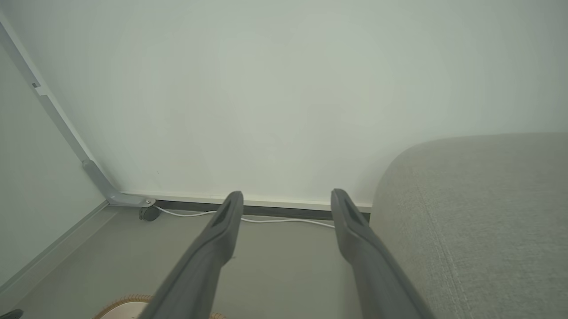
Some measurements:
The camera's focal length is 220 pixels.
* **camera range to the point at <82, 250>:** 29.5 inches
* **camera range to the wall at <284, 88>:** 20.0 inches
* **camera range to the seat at <479, 212>:** 8.0 inches
* **camera range to the point at <102, 56>:** 22.1 inches
* **camera range to the point at <92, 268>:** 26.5 inches
* **camera range to the point at <449, 233>:** 8.1 inches
* **the point at <378, 69> depth estimate:** 17.4 inches
